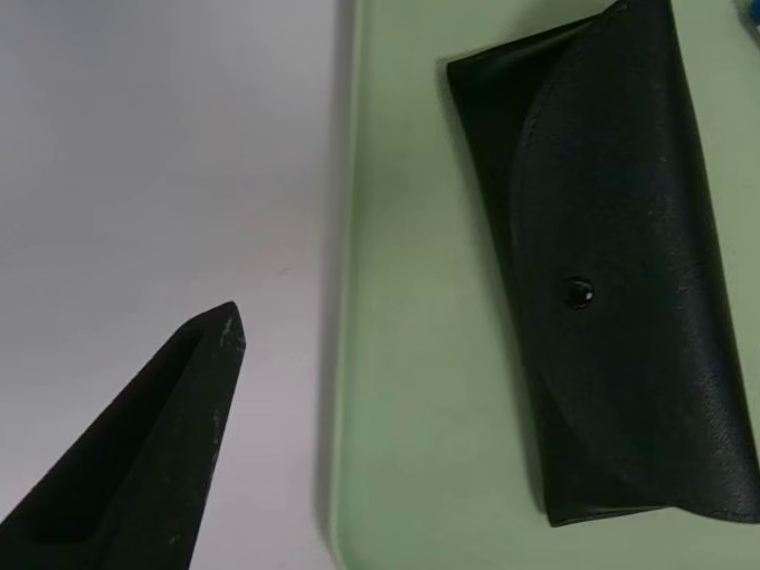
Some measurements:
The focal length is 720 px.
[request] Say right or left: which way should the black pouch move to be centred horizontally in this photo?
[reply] Left.
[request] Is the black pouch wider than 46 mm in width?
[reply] Yes.
